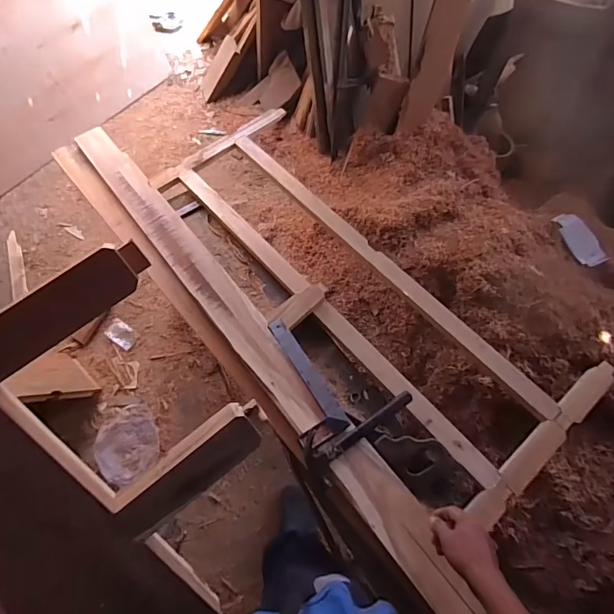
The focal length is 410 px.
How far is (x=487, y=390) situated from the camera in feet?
4.231

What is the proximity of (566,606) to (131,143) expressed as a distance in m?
2.473

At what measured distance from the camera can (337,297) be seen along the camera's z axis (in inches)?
61.04

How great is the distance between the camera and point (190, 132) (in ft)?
6.930

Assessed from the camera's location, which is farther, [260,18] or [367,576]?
[260,18]

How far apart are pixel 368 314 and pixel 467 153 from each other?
2.613 ft

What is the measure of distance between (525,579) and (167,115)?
96.49 inches

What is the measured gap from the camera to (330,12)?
135.9 cm

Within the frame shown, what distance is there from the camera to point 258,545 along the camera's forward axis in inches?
54.87

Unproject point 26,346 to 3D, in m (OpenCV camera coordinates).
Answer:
(-0.253, 0.035, 0.360)

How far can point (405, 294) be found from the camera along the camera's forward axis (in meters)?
1.130

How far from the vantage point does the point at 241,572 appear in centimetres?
138.2

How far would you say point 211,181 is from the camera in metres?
1.979

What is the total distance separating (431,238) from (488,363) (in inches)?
19.93

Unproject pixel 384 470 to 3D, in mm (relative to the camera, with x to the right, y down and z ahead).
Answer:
(161, 344, 928)

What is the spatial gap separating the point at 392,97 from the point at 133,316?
1382 millimetres

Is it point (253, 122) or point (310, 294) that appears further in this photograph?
point (253, 122)

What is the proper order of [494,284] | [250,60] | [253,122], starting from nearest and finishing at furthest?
1. [494,284]
2. [253,122]
3. [250,60]

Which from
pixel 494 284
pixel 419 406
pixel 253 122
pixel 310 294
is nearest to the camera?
pixel 419 406

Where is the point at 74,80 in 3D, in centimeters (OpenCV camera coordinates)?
(-118.3, -115.1, 193.0)

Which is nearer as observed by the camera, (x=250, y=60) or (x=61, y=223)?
(x=61, y=223)

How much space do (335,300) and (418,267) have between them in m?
0.325

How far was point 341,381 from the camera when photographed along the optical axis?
3.555ft
